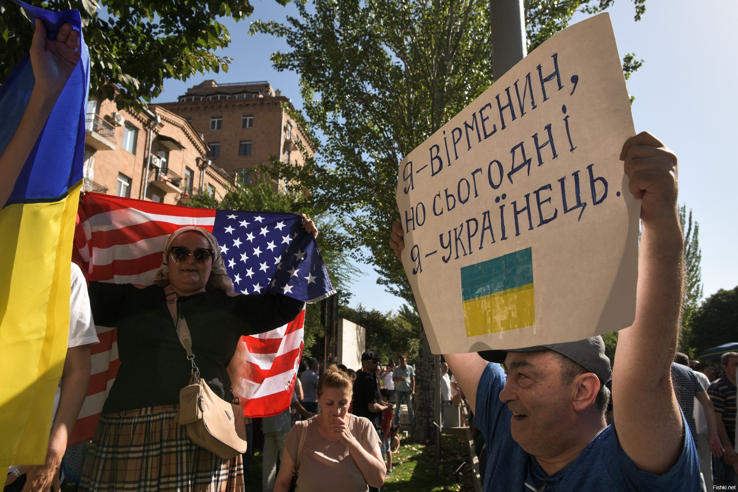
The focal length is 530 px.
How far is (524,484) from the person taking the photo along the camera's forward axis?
5.69 feet

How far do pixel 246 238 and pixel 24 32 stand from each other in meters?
2.89

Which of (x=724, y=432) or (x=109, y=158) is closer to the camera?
(x=724, y=432)

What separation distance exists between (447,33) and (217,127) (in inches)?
1423

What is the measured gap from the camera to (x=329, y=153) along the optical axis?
1331 centimetres

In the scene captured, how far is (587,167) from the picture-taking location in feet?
4.61

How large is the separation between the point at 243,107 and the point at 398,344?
24.1 m

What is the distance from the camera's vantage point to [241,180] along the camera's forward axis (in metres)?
28.7

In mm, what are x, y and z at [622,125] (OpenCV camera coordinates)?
(638, -304, 1326)

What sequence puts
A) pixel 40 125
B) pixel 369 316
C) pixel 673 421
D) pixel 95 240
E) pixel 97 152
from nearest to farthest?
pixel 673 421
pixel 40 125
pixel 95 240
pixel 97 152
pixel 369 316

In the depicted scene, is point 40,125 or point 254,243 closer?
point 40,125

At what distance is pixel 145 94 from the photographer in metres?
6.49

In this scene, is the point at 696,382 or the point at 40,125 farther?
the point at 696,382

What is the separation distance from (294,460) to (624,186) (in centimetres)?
302

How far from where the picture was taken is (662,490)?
3.97 ft

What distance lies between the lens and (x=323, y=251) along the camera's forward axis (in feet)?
57.9

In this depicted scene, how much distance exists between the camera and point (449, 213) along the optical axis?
1952 millimetres

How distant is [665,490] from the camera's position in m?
1.21

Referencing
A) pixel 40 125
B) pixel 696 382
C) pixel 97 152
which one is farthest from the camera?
pixel 97 152

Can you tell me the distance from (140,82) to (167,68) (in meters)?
0.36

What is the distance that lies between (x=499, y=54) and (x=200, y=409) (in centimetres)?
217

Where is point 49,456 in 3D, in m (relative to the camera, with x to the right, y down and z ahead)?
(-1.21, 0.80, 2.00)

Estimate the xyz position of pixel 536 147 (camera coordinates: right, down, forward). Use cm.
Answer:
(51, -30, 160)
